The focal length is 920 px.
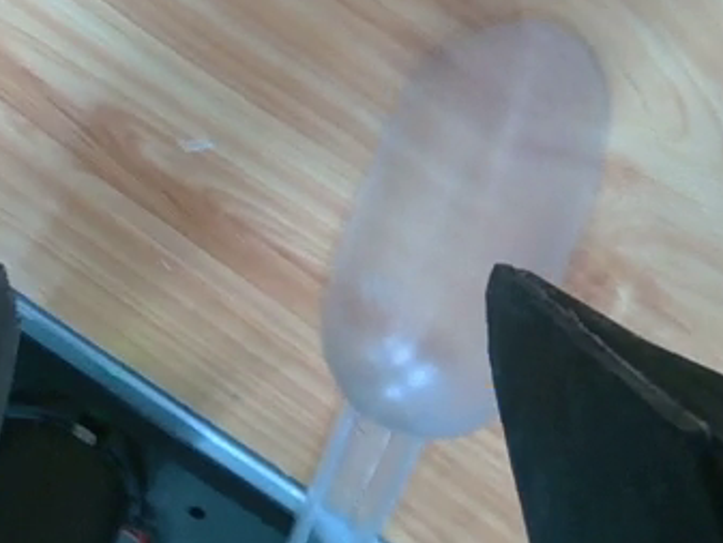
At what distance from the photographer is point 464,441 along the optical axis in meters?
0.315

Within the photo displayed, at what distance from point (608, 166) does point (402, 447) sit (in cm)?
12.2

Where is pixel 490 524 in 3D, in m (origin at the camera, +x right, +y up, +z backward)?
(0.043, -0.087, -0.338)

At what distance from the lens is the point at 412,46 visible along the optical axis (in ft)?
0.769

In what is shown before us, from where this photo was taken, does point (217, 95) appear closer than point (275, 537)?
Yes

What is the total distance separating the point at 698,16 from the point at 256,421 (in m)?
0.187

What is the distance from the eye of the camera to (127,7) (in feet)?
0.763

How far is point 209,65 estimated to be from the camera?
241 mm

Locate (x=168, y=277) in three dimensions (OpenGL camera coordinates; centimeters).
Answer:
(-6.1, -0.2, -28.5)

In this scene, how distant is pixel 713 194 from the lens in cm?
25.4

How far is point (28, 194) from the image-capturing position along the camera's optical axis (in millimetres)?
271

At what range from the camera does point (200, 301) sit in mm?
290

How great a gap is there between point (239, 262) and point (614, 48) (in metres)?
0.122

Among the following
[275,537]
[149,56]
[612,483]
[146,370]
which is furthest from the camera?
[275,537]

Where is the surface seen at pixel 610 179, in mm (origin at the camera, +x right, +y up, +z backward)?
(65, 25, -253)

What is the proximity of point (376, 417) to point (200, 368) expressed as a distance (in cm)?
7.6

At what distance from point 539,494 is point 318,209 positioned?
0.152 meters

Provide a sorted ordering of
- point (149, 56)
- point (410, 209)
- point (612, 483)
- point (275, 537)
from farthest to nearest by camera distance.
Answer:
point (275, 537)
point (410, 209)
point (149, 56)
point (612, 483)

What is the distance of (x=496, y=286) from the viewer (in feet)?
0.476

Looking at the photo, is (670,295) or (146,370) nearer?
(670,295)

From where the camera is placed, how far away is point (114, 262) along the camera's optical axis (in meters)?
0.283

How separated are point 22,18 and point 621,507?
20.2cm

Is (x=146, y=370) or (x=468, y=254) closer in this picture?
(x=468, y=254)
